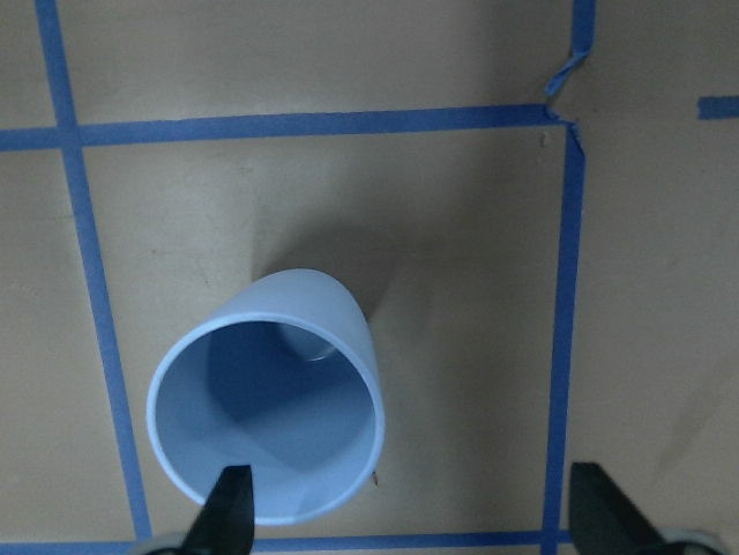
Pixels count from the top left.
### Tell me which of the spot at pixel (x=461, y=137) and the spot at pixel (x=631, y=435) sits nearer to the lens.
The spot at pixel (x=461, y=137).

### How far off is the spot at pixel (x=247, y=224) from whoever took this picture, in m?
0.263 metres.

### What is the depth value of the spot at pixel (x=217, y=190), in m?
0.258 metres.

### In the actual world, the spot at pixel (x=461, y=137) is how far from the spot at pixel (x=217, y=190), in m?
0.119 metres.

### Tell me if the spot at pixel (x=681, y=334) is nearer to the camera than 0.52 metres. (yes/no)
Yes.

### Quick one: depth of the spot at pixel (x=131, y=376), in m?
0.287 metres.

